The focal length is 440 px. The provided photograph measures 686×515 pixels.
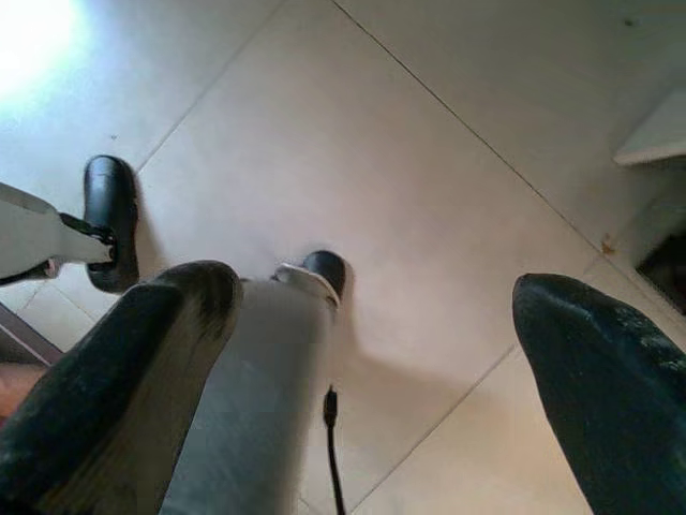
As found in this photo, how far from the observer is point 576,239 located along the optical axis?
607mm

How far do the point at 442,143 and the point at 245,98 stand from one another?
0.908 feet

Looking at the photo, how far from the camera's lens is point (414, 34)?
58.2 cm

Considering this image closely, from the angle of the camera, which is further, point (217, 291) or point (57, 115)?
point (57, 115)

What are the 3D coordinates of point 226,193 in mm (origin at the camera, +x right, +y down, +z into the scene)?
(-162, -81, 603)

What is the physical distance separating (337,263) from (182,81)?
330 mm

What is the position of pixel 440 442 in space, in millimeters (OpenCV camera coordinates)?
(142, 280, 639)

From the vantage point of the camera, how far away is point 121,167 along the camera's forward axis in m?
0.596

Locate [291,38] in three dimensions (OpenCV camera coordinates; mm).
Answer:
(-71, -290, 587)

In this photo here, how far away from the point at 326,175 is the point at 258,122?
4.65 inches

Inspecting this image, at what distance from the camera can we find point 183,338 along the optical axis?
72 millimetres

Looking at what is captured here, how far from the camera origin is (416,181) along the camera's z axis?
0.601m

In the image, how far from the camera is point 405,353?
625 mm

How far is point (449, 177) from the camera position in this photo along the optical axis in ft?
1.965

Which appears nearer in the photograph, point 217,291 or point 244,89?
point 217,291

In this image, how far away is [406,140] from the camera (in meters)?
0.595

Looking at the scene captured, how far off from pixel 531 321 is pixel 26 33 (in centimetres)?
76.4

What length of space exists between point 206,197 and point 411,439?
0.457 meters

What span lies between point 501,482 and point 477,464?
46 millimetres

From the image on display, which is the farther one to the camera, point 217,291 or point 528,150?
point 528,150

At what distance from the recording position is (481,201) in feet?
1.974
